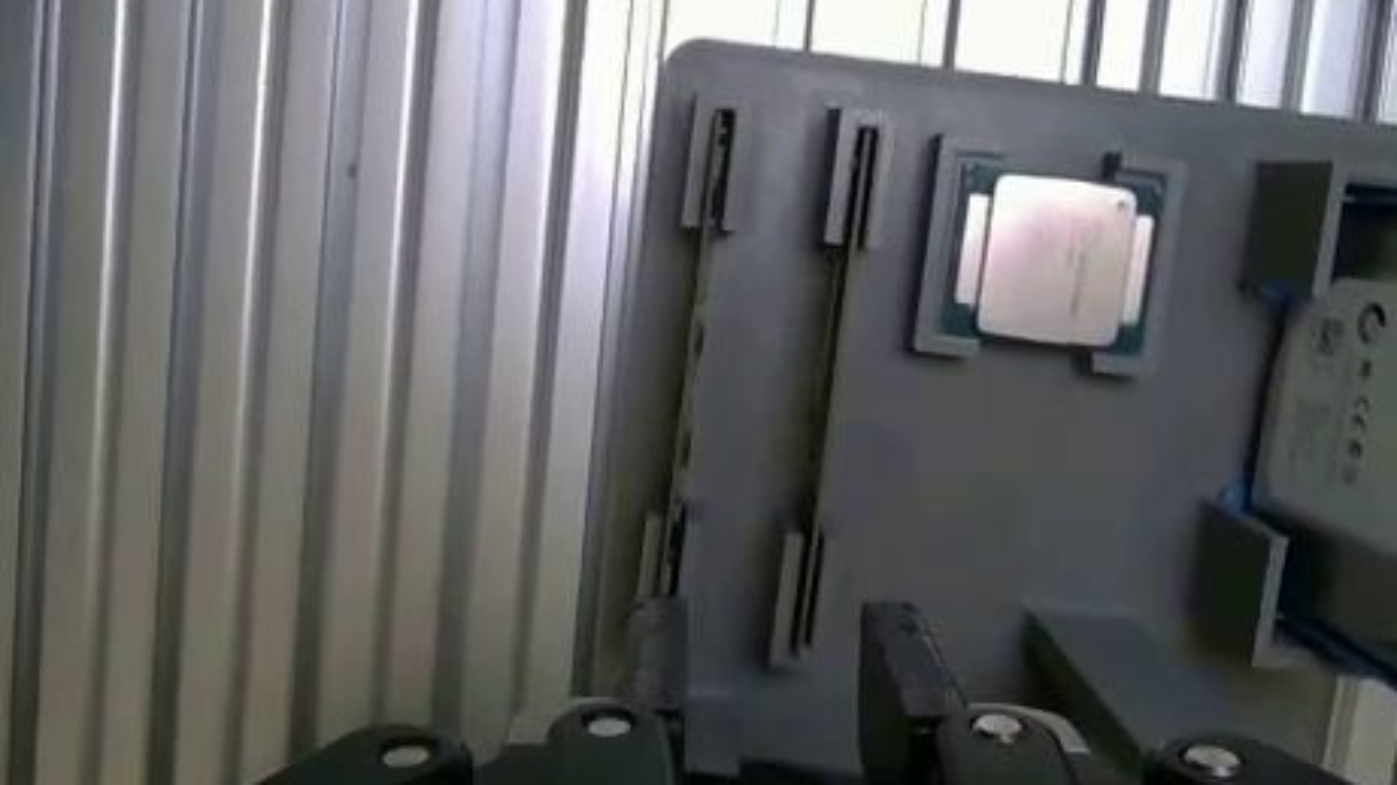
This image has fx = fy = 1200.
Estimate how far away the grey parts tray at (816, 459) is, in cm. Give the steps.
True span ≈ 17.5 cm
Edges: (615, 392), (1247, 471)
Apparent span = √((1247 - 615)² + (471 - 392)²) = 637 px
Distance = focal length · true span / apparent span = 1200 · 17.5 / 637 = 33.0 cm
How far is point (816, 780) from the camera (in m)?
0.299
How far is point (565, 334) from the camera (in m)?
0.330
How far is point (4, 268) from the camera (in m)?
0.328
